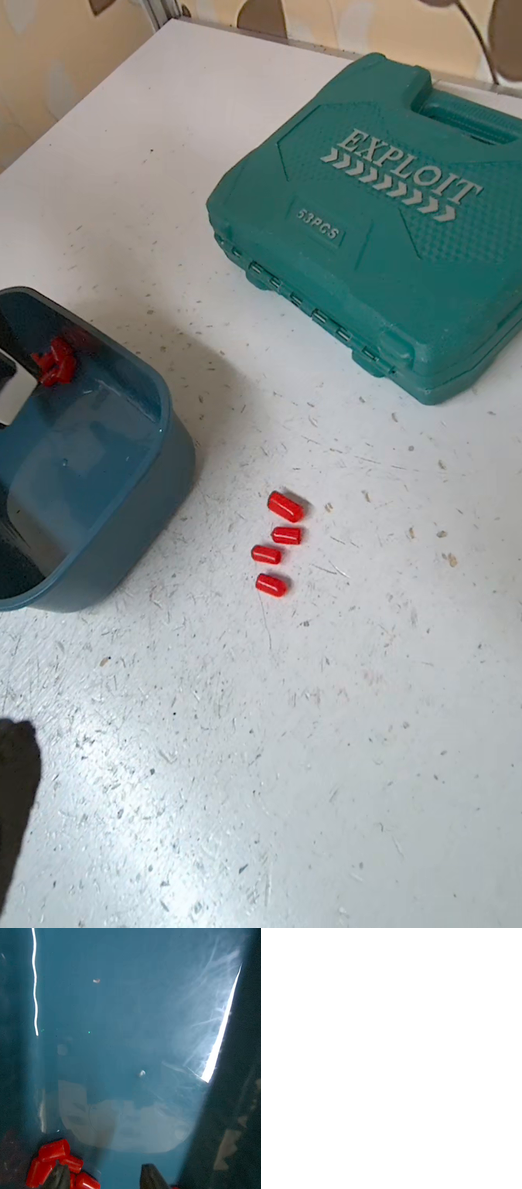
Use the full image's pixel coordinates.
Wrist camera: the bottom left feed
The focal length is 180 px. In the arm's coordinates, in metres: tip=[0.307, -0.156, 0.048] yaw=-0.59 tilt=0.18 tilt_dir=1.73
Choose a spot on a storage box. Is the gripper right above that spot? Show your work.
Storage box: pixel (127, 1022)
Where the gripper would land: (111, 1127)
Offset right in the image ≈ 0.009 m
Offset up in the image ≈ 0.069 m
Image right, in the arm's axes = (cos(yaw), sin(yaw)) = (cos(-0.59), sin(-0.59)) = (0.831, -0.556)
Image up, in the arm's axes = (-sin(yaw), cos(yaw)) = (0.556, 0.831)
Move = offset right × image right + offset up × image up = 0.009 × (0.831, -0.556) + 0.069 × (0.556, 0.831) = (0.046, 0.052) m
New position = tip + move = (0.307, -0.156) + (0.046, 0.052) = (0.353, -0.104) m
Distance to move = √(0.046² + 0.052²) = 0.069 m
Lined up (within 0.02 m)? 0.069 ≥ 0.02, so no
